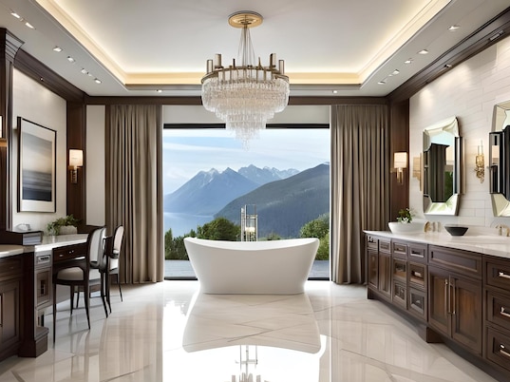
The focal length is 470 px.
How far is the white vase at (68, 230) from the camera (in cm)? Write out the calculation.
Edges: (58, 230), (77, 229)
Actual size: about 23.7 cm
Size in pixels = sqrt((77 - 58)^2 + (230 - 229)^2) = 19 px
Depth = focal length * actual size / size in pixels = 470 * 23.7 / 19 = 586.3 cm
